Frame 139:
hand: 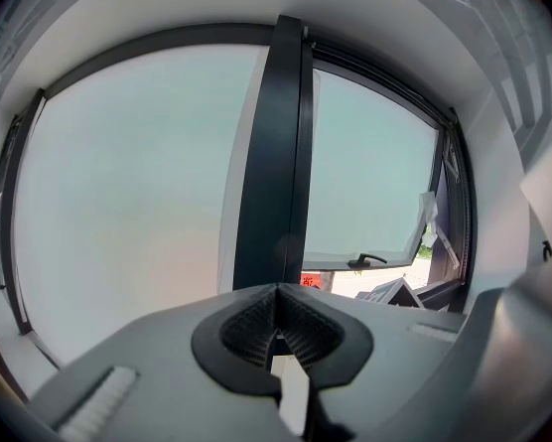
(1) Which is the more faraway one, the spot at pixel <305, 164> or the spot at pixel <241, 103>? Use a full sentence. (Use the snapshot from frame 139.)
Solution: In terms of distance to the camera, between the spot at pixel <305, 164> and the spot at pixel <241, 103> the larger belongs to the spot at pixel <241, 103>.
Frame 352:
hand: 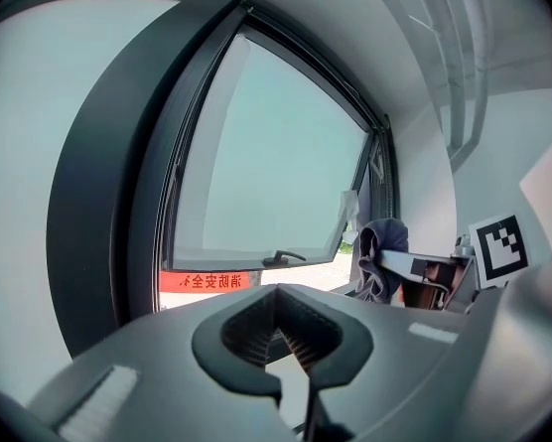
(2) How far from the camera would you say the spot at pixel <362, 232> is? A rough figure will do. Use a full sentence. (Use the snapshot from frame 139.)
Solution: The spot at pixel <362, 232> lies at roughly 602 millimeters from the camera.
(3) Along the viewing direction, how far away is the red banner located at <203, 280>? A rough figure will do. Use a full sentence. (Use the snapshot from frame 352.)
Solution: The distance between the lens and the red banner located at <203, 280> is 3507 millimeters.
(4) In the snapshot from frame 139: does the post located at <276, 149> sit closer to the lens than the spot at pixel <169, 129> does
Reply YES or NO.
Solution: YES.
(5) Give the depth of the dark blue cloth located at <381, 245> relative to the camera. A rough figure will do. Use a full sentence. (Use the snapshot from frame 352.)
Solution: The range from the camera to the dark blue cloth located at <381, 245> is 188 millimeters.
